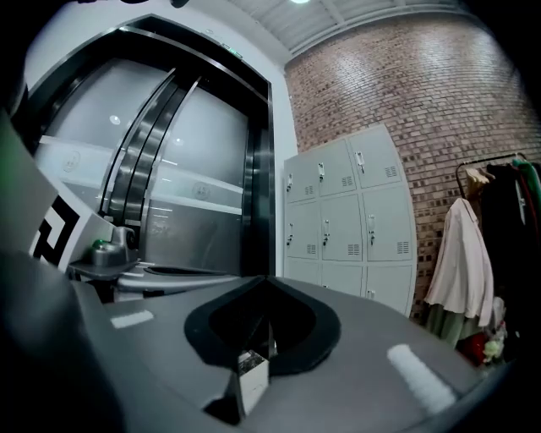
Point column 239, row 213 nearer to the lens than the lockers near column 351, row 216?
no
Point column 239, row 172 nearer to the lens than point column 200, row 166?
no
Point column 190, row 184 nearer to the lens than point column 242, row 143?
yes
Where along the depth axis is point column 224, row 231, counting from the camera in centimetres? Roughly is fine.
91
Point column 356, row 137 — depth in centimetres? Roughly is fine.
74
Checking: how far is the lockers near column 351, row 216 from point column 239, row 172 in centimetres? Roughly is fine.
95
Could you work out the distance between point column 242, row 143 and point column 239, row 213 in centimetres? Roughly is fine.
71
